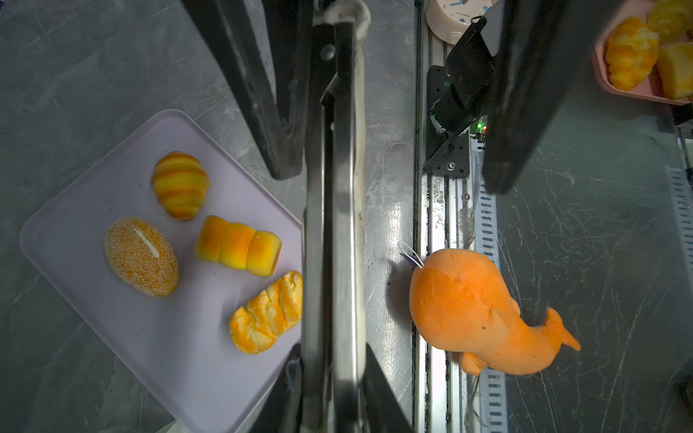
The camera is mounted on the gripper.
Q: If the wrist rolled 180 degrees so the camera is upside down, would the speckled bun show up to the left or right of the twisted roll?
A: Right
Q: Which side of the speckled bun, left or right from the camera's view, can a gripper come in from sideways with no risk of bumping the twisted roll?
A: Left
